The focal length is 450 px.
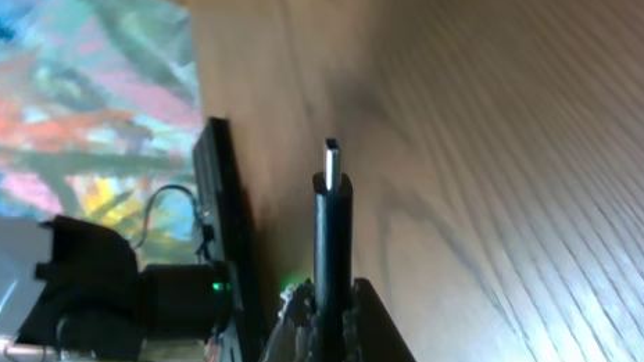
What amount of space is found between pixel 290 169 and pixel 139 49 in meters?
0.591

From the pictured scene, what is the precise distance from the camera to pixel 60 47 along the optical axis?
2.542 ft

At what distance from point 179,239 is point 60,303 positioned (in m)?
1.034

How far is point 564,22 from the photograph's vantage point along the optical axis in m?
0.185

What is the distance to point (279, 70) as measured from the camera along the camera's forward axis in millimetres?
411

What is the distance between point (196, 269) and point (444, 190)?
0.222m

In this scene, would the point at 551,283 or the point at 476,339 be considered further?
the point at 476,339

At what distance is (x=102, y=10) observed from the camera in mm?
742

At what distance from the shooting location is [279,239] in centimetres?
37.5

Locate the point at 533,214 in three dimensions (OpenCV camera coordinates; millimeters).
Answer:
(89, 14, 190)

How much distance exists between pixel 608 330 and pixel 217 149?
0.389m

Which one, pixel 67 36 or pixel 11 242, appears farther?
pixel 67 36

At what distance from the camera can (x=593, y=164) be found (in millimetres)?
171

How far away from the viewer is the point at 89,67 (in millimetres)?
817

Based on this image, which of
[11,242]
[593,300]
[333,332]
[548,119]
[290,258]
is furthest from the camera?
[290,258]

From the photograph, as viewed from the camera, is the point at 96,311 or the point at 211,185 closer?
the point at 96,311

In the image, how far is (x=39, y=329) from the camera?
0.914 ft

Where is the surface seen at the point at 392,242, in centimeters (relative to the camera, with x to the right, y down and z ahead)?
(4.0, 3.5, 26.1)

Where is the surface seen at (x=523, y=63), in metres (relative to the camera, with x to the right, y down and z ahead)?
(0.091, -0.053, 0.200)

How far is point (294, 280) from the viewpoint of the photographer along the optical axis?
346mm

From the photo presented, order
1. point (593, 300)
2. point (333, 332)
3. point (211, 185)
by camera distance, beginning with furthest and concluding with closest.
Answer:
point (211, 185), point (593, 300), point (333, 332)

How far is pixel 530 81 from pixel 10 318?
0.312m

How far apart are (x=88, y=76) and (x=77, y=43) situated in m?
0.074
